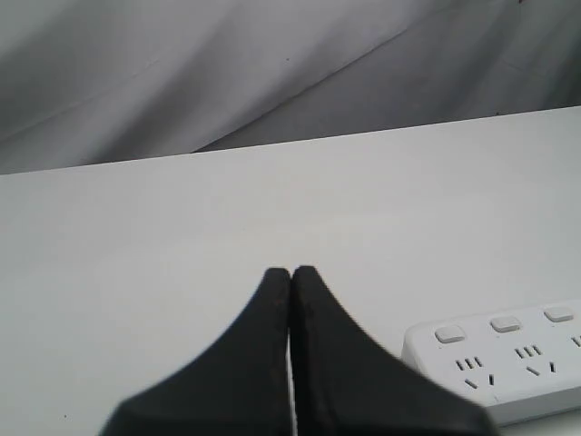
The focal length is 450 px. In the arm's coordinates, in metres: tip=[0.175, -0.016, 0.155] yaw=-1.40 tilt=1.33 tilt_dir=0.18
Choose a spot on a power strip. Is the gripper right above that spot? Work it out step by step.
Power strip: pixel (508, 359)
Spot straight below the gripper: below the image
Offset right in the image ≈ 0.128 m
Offset up in the image ≈ 0.096 m
Image right, in the arm's axes = (cos(yaw), sin(yaw)) = (cos(-1.40), sin(-1.40)) = (0.170, -0.985)
Image up, in the arm's axes = (-sin(yaw), cos(yaw)) = (0.985, 0.170)
Move = offset right × image right + offset up × image up = 0.128 × (0.170, -0.985) + 0.096 × (0.985, 0.170) = (0.116, -0.110) m
New position = tip + move = (0.175, -0.016) + (0.116, -0.110) = (0.291, -0.126) m
Distance to move = √(0.116² + (-0.110)²) = 0.160 m
Lined up (within 0.02 m)? 0.160 ≥ 0.02, so no
